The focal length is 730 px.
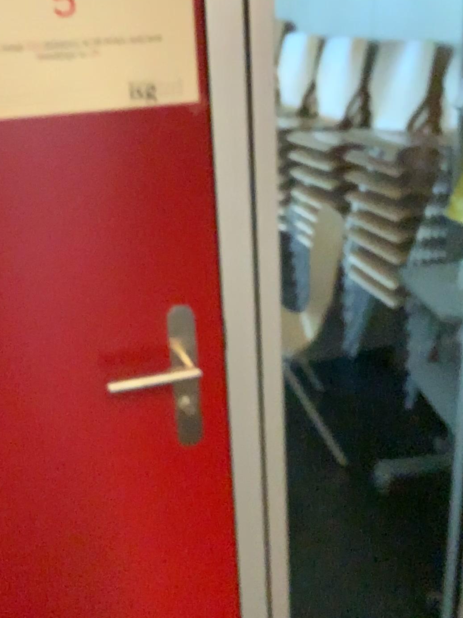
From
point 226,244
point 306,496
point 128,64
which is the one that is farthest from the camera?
point 306,496

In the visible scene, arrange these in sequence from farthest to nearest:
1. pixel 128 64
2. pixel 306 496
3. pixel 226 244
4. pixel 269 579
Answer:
pixel 306 496, pixel 269 579, pixel 226 244, pixel 128 64

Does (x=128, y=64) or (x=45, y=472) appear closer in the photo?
(x=128, y=64)

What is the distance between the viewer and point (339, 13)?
2.61 metres

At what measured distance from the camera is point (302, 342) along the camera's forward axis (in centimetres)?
284

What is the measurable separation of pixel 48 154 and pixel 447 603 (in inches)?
52.3

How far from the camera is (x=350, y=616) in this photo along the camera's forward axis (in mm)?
1946

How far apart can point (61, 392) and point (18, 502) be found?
183 millimetres

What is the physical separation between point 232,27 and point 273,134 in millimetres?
157

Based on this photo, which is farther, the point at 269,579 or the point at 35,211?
the point at 269,579

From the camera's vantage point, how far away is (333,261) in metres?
3.12

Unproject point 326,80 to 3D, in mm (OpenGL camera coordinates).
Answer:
(457, 1095, -3462)

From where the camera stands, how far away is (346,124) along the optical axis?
289 cm

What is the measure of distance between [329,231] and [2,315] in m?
2.27

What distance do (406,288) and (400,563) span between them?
0.99 m

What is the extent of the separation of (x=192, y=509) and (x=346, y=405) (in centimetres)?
182

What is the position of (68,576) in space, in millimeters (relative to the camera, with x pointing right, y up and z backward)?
(-252, -415, -1140)

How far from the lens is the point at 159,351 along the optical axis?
3.46ft

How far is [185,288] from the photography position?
3.37ft

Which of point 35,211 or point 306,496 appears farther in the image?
point 306,496

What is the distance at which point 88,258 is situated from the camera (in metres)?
0.96

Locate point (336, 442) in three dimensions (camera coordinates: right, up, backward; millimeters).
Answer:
(388, -491, -2689)

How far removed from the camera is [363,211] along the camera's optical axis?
2846 millimetres
